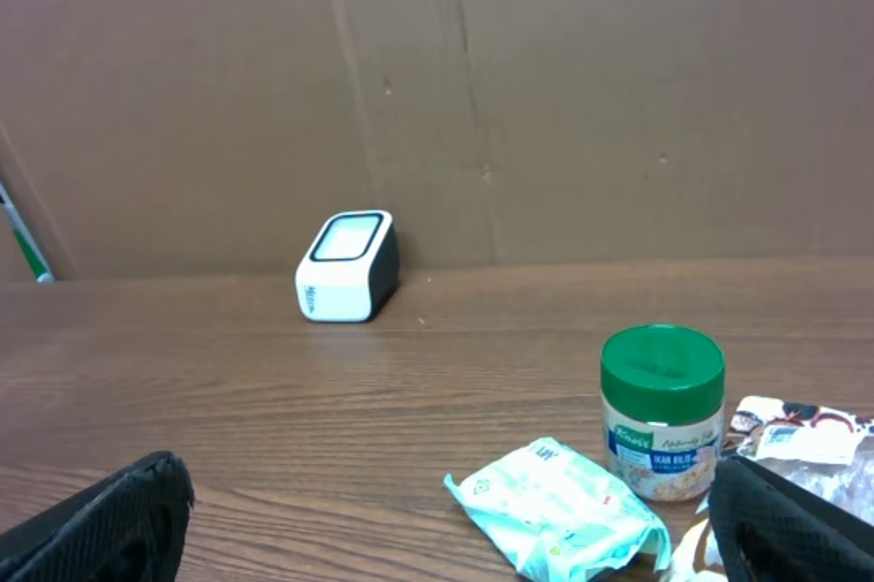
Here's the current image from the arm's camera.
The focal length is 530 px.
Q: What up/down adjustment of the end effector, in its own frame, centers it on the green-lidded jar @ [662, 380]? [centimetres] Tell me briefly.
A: Go 8.7 cm down.
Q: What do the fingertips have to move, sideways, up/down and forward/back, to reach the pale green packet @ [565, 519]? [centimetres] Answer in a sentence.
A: Move the gripper 5.4 cm to the right, 15.2 cm down and 12.7 cm forward.
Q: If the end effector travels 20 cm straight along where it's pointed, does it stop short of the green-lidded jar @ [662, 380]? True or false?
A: false
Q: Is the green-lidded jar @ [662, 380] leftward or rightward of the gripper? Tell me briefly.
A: The answer is right.
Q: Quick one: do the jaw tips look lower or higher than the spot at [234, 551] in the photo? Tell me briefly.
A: In the photo, the jaw tips appear higher than the spot at [234, 551].
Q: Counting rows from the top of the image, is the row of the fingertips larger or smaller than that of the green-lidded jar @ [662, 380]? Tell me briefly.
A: The row number is larger for the fingertips.
